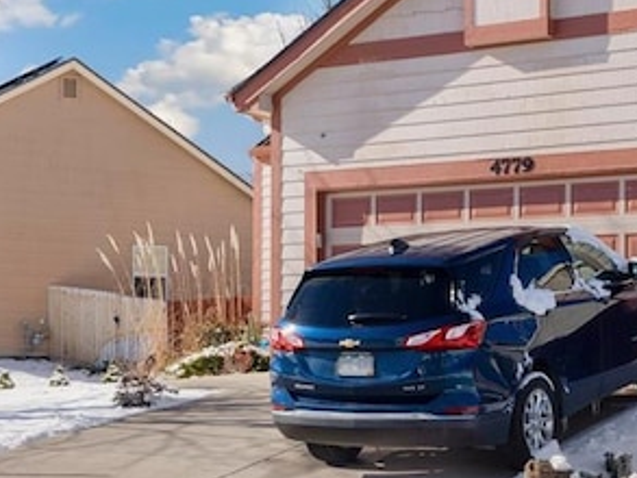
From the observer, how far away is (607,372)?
10.3 m

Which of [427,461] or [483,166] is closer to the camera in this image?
[427,461]

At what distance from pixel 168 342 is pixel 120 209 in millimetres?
11942

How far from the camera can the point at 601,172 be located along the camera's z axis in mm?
13660

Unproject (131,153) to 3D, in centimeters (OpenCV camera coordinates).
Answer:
(-420, -195, 2920)

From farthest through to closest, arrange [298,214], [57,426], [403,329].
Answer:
[298,214]
[57,426]
[403,329]

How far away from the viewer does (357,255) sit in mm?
10068

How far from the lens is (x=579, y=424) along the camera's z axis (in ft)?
34.8

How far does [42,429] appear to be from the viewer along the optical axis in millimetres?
12510

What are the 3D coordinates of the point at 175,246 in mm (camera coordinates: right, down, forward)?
(-3263, 164, 29610)

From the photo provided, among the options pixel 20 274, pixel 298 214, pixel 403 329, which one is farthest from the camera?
pixel 20 274

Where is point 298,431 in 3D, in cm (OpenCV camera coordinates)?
(-14, 142, 956)

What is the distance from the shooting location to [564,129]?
45.5ft

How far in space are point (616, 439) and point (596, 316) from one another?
38.7 inches

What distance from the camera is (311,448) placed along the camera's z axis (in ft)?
33.7

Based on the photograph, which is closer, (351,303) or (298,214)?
(351,303)

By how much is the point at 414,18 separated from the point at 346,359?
690 cm

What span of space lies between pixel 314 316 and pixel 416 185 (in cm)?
573

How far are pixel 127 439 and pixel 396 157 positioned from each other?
197 inches

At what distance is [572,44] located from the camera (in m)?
13.9

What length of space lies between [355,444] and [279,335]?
1037 mm

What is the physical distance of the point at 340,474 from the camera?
1000 cm

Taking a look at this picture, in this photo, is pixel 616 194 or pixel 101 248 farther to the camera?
pixel 101 248
